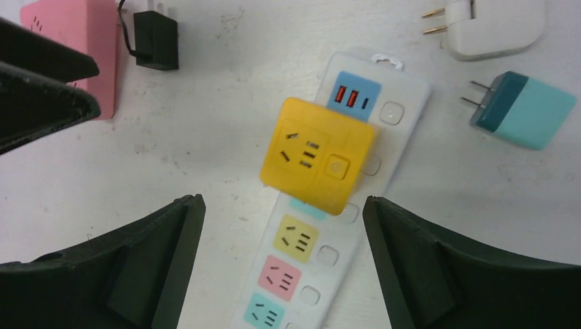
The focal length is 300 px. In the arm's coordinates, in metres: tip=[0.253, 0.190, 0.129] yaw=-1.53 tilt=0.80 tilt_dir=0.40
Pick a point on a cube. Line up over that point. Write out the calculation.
Cube: pixel (317, 155)
Going straight down, the gripper lands at: (304, 185)
Gap right in the picture ≈ 0.008 m
Gap up in the picture ≈ 0.019 m
Picture right, in the arm's axes = (cos(yaw), sin(yaw)) = (cos(-1.53), sin(-1.53)) = (0.041, -0.999)
Picture up, in the arm's axes = (-sin(yaw), cos(yaw)) = (0.999, 0.041)
Move = gap right × picture right + gap up × picture up = 0.008 × (0.041, -0.999) + 0.019 × (0.999, 0.041) = (0.019, -0.007) m
Goal = tip + move = (0.253, 0.190) + (0.019, -0.007) = (0.272, 0.183) m
Length of the move = √(0.019² + (-0.007)²) = 0.02025 m
Lined up before the move (within 0.02 m)? 0.02025 ≥ 0.02, so no
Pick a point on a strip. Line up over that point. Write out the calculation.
Strip: pixel (309, 273)
Going straight down, the gripper lands at: (304, 185)
Gap right in the picture ≈ -0.012 m
Gap up in the picture ≈ -0.090 m
Picture right, in the arm's axes = (cos(yaw), sin(yaw)) = (cos(-1.53), sin(-1.53)) = (0.041, -0.999)
Picture up, in the arm's axes = (-sin(yaw), cos(yaw)) = (0.999, 0.041)
Move = gap right × picture right + gap up × picture up = -0.012 × (0.041, -0.999) + (-0.090) × (0.999, 0.041) = (-0.090, 0.008) m
Goal = tip + move = (0.253, 0.190) + (-0.090, 0.008) = (0.163, 0.198) m
Length of the move = √((-0.090)² + 0.008²) = 0.090 m
Lined up before the move (within 0.02 m)? 0.090 ≥ 0.02, so no
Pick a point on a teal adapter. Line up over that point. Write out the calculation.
Teal adapter: pixel (525, 110)
Going straight down, the gripper lands at: (304, 185)
Gap right in the picture ≈ 0.134 m
Gap up in the picture ≈ 0.049 m
Picture right, in the arm's axes = (cos(yaw), sin(yaw)) = (cos(-1.53), sin(-1.53)) = (0.041, -0.999)
Picture up, in the arm's axes = (-sin(yaw), cos(yaw)) = (0.999, 0.041)
Move = gap right × picture right + gap up × picture up = 0.134 × (0.041, -0.999) + 0.049 × (0.999, 0.041) = (0.054, -0.132) m
Goal = tip + move = (0.253, 0.190) + (0.054, -0.132) = (0.307, 0.058) m
Length of the move = √(0.054² + (-0.132)²) = 0.143 m
Lined up before the move (within 0.02 m)? 0.143 ≥ 0.02, so no
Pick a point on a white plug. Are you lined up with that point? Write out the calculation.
White plug: pixel (493, 25)
Going straight down, the gripper lands at: (304, 185)
Gap right in the picture ≈ 0.114 m
Gap up in the picture ≈ 0.107 m
Picture right, in the arm's axes = (cos(yaw), sin(yaw)) = (cos(-1.53), sin(-1.53)) = (0.041, -0.999)
Picture up, in the arm's axes = (-sin(yaw), cos(yaw)) = (0.999, 0.041)
Move = gap right × picture right + gap up × picture up = 0.114 × (0.041, -0.999) + 0.107 × (0.999, 0.041) = (0.112, -0.109) m
Goal = tip + move = (0.253, 0.190) + (0.112, -0.109) = (0.365, 0.081) m
Length of the move = √(0.112² + (-0.109)²) = 0.156 m
Lined up (within 0.02 m)? 0.156 ≥ 0.02, so no
